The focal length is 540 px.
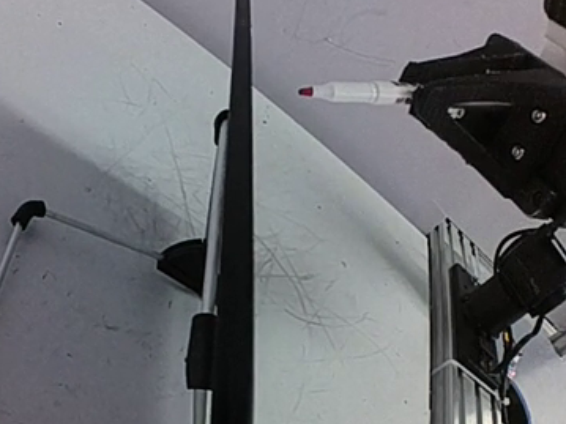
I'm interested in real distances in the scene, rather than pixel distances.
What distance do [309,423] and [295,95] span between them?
1.606 feet

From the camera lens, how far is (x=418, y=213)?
77.0cm

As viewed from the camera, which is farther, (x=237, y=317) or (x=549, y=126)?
(x=549, y=126)

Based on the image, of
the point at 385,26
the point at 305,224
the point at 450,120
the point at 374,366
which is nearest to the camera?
the point at 450,120

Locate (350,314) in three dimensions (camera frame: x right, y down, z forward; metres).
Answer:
(0.063, 0.094, 0.489)

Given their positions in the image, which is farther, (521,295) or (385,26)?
(385,26)

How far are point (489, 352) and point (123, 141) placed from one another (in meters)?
0.461

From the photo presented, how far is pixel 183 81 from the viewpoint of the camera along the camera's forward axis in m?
0.595

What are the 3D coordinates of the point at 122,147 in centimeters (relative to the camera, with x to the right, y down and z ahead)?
(-13.4, -5.5, 43.5)

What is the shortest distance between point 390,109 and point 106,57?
38.4cm

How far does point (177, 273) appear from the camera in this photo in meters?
0.367

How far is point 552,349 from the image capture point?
0.802m

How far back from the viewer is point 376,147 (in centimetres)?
74.4

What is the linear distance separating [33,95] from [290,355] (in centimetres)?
29.6

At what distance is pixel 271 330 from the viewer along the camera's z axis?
402 mm

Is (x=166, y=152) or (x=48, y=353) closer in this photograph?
(x=48, y=353)

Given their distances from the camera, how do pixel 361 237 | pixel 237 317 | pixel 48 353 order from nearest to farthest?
pixel 237 317
pixel 48 353
pixel 361 237

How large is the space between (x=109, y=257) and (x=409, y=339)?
32.0 centimetres

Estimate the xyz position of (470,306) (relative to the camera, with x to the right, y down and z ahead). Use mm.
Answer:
(226, 110, 610)

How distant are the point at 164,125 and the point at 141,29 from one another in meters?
0.199

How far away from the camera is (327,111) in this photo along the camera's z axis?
737 millimetres

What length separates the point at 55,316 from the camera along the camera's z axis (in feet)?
0.935

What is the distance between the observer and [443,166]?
2.417 feet
